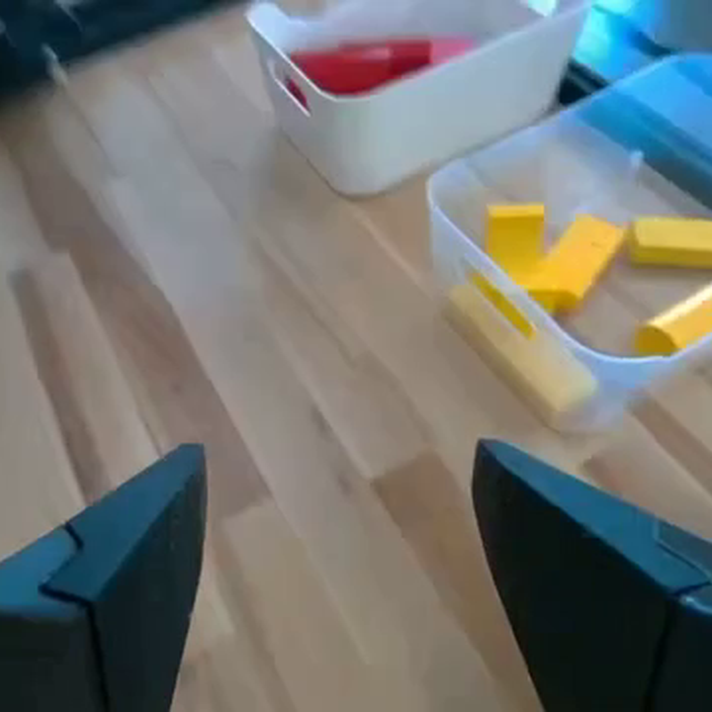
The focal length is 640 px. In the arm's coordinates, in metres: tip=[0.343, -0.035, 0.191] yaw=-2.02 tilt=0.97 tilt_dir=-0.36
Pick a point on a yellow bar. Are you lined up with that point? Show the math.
Yellow bar: at (673, 240)
Going straight down, the gripper lands at: (367, 668)
Offset right in the picture ≈ 0.189 m
Offset up in the picture ≈ 0.214 m
Picture right, in the arm's axes = (cos(yaw), sin(yaw)) = (cos(-2.02), sin(-2.02)) = (-0.434, -0.901)
Picture up, in the arm's axes = (-sin(yaw), cos(yaw)) = (0.901, -0.434)
Move = offset right × picture right + offset up × picture up = 0.189 × (-0.434, -0.901) + 0.214 × (0.901, -0.434) = (0.111, -0.263) m
Target = tip + move = (0.343, -0.035) + (0.111, -0.263) = (0.454, -0.298) m
Distance to move = √(0.111² + (-0.263)²) = 0.285 m
Lined up (within 0.02 m)? 0.285 ≥ 0.02, so no
